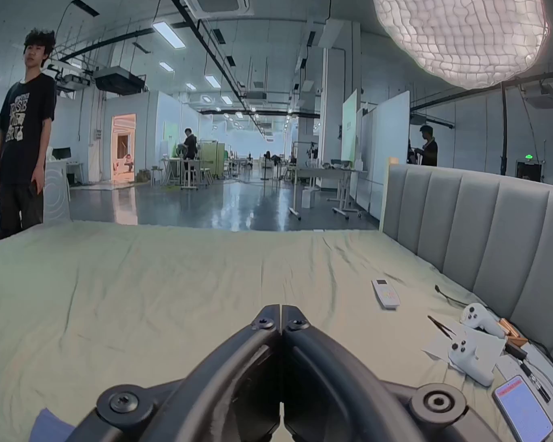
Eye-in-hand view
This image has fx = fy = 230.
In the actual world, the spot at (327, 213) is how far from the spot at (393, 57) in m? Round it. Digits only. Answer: 6.0
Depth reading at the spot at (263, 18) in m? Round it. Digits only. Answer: 4.6
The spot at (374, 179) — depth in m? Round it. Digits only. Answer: 3.3
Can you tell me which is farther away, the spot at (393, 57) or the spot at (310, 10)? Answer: spot at (393, 57)
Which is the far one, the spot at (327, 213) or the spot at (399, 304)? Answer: spot at (327, 213)
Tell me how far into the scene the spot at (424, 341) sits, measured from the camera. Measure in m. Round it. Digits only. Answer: 0.4
